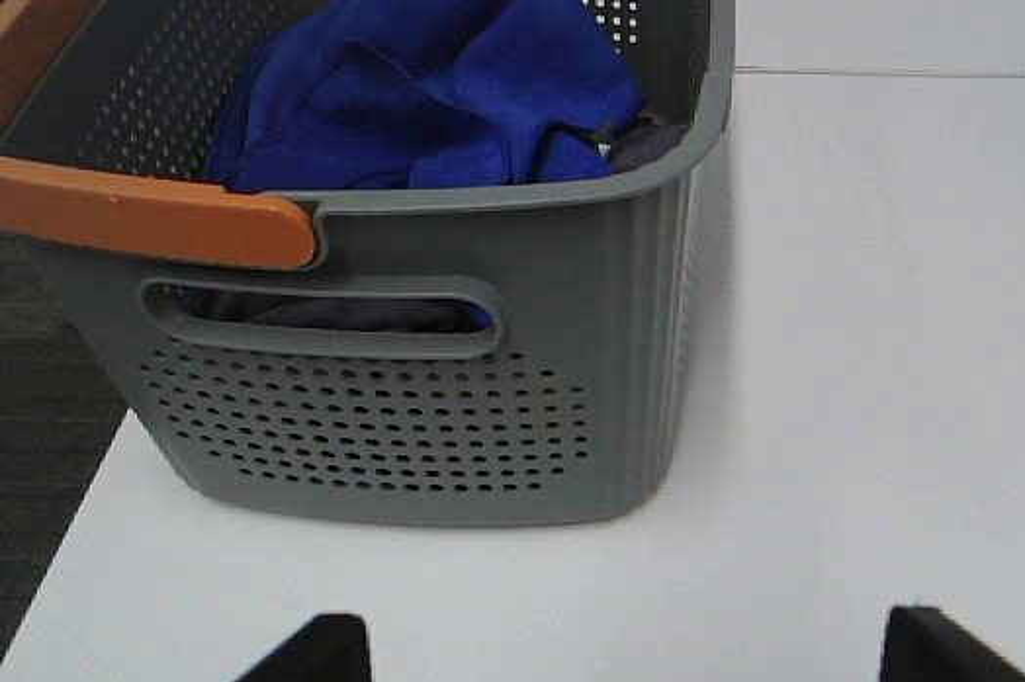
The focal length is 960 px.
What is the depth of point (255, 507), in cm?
43.3
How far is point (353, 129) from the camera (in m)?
0.482
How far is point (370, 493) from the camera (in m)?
0.409
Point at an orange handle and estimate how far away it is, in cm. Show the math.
Pixel: (159, 215)
Edges: (152, 257), (162, 178)
Size in the image = √((162 - 152)² + (257 - 178)²) = 80 px
True size ≈ 2.5 cm
Depth = focal length · true size / size in the image = 960 · 2.5 / 80 = 30.0 cm
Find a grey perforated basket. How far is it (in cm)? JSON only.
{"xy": [421, 393], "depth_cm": 35.2}
